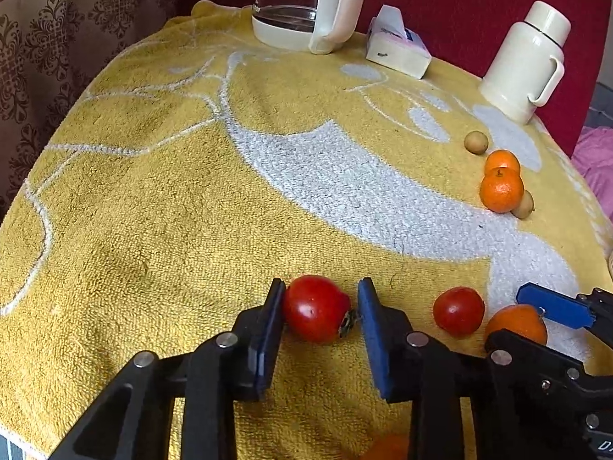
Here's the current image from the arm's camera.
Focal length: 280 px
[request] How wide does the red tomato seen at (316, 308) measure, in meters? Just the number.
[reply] 0.030
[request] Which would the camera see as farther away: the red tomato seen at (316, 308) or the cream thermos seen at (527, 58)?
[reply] cream thermos
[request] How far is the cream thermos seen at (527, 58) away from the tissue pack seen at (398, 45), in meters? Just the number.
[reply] 0.247
